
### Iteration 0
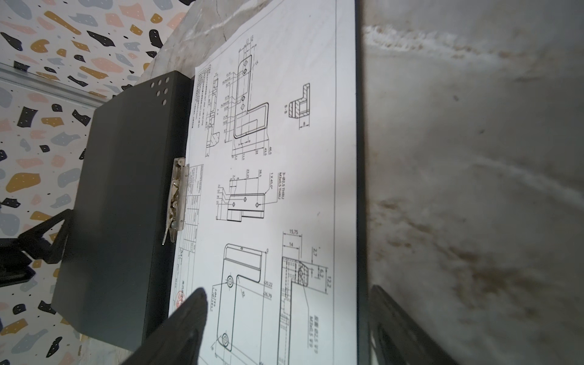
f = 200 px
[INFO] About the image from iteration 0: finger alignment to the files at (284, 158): Left 0.0 centimeters and up 3.6 centimeters.

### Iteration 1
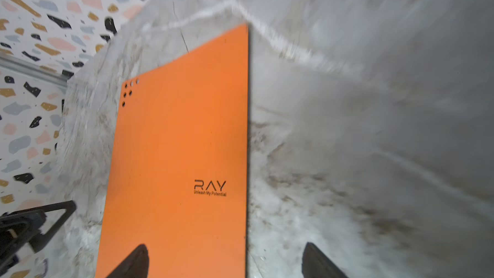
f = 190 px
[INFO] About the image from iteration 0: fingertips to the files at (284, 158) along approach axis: 7.2 centimeters.
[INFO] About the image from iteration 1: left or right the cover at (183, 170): Left.
